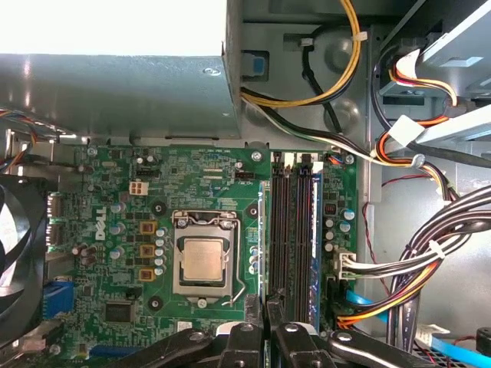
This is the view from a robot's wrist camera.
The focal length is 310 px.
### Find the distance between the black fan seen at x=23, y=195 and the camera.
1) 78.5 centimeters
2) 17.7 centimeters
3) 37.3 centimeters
2)

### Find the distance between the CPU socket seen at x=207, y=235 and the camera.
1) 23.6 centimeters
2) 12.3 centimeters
1)

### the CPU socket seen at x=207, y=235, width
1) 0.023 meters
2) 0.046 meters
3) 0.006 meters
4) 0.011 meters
2)

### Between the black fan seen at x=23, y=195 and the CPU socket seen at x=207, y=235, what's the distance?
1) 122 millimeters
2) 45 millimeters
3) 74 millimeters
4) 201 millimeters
1)

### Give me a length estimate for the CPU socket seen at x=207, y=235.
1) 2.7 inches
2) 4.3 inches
1)

